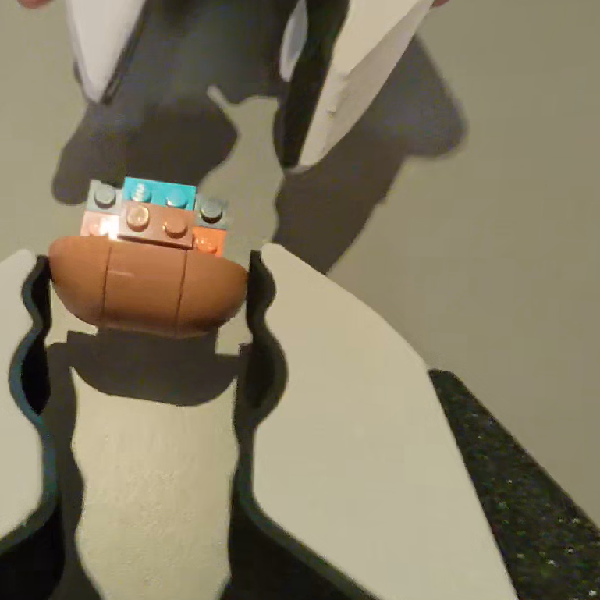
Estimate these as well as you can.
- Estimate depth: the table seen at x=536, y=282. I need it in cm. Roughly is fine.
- About 21 centimetres.
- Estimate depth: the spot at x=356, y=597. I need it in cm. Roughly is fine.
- About 7 centimetres.
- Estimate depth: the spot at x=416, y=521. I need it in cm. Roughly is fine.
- About 8 centimetres.
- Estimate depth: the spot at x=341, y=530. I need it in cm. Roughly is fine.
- About 7 centimetres.
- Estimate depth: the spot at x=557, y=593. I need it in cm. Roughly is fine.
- About 7 centimetres.
